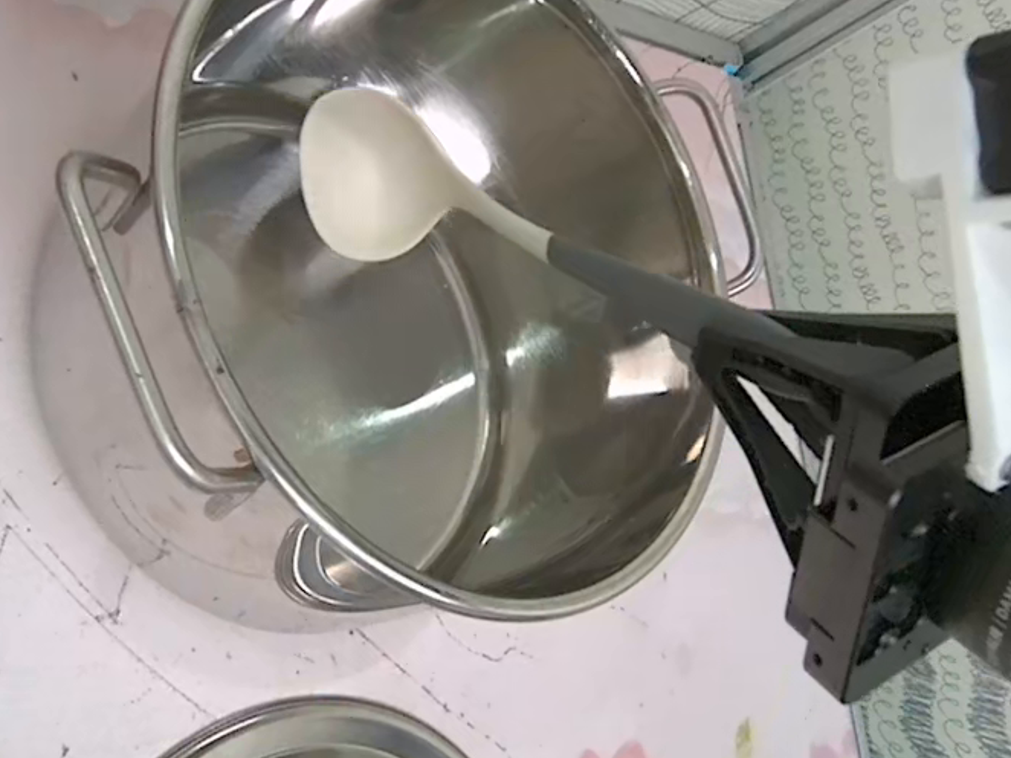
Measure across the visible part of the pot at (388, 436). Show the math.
True size ~ 29.8 cm
Opposite edges: (183, 596), (608, 33)
Size in the image = sqrt((608 - 183)**2 + (596 - 33)**2) = 705 px
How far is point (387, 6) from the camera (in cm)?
45.3
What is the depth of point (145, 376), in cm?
27.5
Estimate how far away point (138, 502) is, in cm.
43.6
